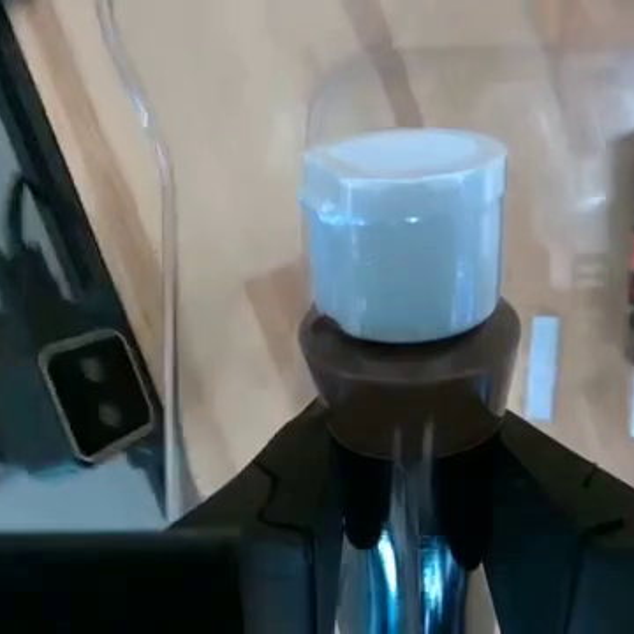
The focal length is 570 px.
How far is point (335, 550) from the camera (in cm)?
7.6
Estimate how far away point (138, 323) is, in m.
0.238
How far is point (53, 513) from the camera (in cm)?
25.5
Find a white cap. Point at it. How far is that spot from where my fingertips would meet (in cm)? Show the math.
Where the fingertips would meet: pixel (408, 417), depth ≈ 10.9 cm
White cap: pixel (405, 238), depth ≈ 7.3 cm
Forward = object depth − fingertip depth = 7.3 − 10.9 = -3.6 cm
Right of the fingertips ≈ -0.4 cm
Down from the fingertips ≈ -2.9 cm
Straight-line distance = √(forward² + right² + down²) = √((-3.6)² + (-0.4)² + (-2.9)²) = 4.6 cm
